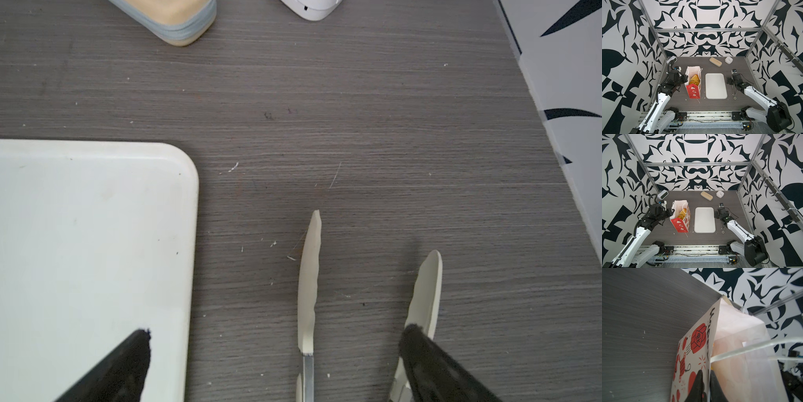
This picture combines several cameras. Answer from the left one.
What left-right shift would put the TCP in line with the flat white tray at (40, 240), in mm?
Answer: left 176 millimetres
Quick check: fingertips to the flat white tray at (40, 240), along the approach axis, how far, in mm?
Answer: roughly 102 millimetres
